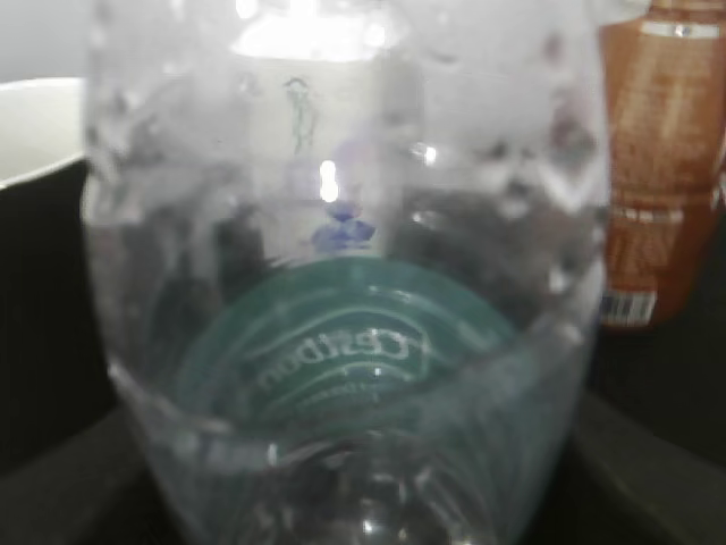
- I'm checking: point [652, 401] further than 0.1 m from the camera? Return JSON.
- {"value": true}
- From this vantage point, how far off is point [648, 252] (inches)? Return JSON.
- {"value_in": 6}
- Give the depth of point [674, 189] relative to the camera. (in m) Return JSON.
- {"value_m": 0.15}
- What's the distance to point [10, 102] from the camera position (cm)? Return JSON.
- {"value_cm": 23}
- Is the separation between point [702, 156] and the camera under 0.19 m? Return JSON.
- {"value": true}
